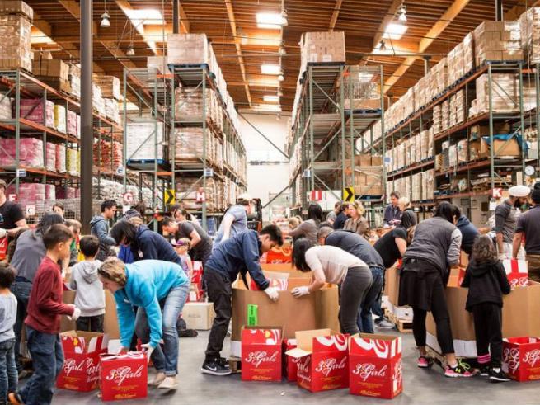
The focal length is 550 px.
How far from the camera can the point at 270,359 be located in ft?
17.4

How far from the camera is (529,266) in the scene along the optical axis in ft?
22.1

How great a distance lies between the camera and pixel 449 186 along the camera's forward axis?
1662cm

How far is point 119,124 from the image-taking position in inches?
789

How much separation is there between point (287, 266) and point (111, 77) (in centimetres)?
1273

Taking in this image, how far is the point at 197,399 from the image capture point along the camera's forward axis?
15.9 feet

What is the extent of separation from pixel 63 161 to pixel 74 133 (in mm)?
1376

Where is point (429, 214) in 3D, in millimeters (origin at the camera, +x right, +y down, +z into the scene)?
(5683, 442, 19701)

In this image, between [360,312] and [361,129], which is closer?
[360,312]

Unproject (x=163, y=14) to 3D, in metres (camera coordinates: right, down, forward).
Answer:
(-3.55, -6.27, 18.46)

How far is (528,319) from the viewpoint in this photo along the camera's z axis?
5407mm

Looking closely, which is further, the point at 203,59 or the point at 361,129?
the point at 361,129

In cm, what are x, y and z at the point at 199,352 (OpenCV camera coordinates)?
(-82, 176, 649)

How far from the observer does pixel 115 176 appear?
20.6m

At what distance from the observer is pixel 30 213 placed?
410 inches

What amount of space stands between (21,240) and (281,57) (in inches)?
838

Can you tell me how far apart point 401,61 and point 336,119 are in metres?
10.1

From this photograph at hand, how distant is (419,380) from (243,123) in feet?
114

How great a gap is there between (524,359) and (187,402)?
123 inches

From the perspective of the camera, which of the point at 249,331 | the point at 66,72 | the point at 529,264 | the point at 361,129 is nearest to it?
the point at 249,331

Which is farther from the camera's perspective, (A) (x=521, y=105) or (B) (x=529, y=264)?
(A) (x=521, y=105)

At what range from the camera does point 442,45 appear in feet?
70.9

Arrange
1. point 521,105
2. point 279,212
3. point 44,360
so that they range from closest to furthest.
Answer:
1. point 44,360
2. point 521,105
3. point 279,212
